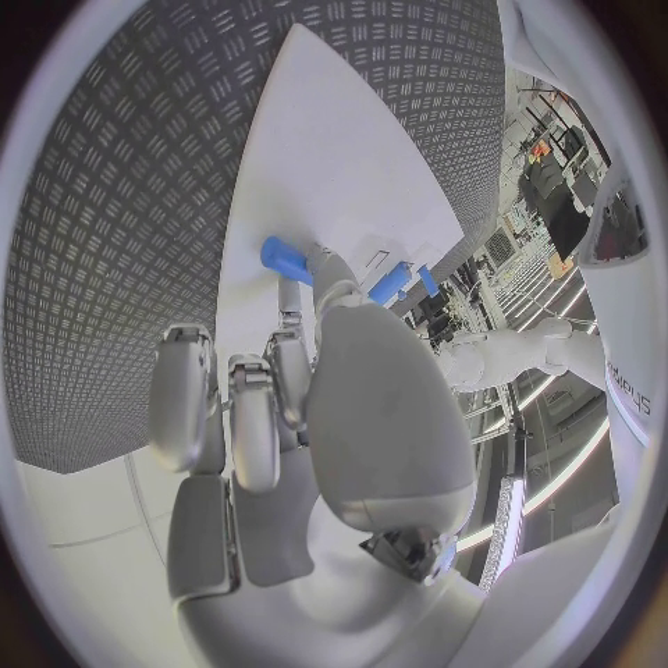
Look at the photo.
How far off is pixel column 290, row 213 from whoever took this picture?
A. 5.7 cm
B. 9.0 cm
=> B. 9.0 cm
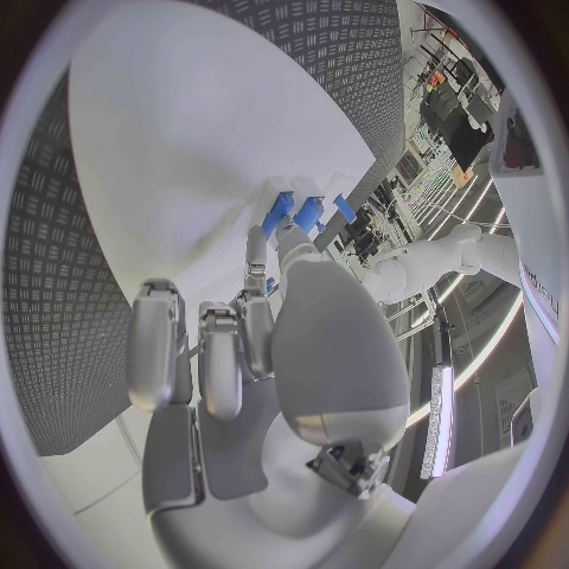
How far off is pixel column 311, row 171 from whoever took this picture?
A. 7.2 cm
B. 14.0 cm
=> B. 14.0 cm
